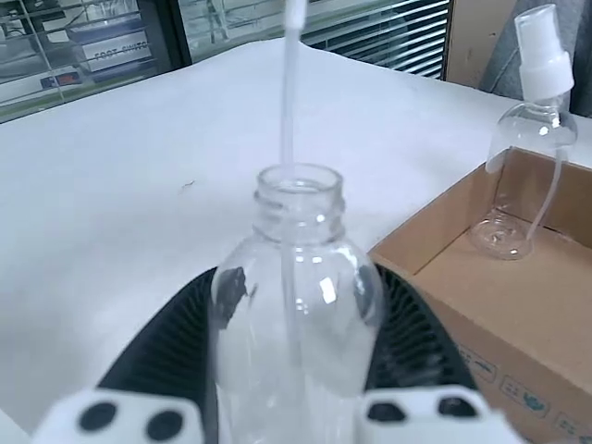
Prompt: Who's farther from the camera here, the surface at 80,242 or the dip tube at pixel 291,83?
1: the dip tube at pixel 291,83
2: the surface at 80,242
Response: 1

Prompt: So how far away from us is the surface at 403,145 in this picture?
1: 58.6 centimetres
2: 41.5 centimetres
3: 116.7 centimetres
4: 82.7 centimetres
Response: 2

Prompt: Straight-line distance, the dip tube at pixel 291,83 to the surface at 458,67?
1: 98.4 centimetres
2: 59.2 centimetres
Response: 2

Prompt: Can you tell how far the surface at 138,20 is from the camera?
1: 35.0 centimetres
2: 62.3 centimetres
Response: 2

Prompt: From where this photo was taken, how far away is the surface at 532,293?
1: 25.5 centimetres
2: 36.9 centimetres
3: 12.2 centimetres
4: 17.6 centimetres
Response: 1

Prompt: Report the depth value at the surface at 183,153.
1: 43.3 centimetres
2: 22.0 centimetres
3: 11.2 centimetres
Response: 1

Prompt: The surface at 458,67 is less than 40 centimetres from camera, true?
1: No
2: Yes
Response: 1

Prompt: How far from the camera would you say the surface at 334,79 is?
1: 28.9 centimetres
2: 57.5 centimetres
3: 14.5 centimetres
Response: 2

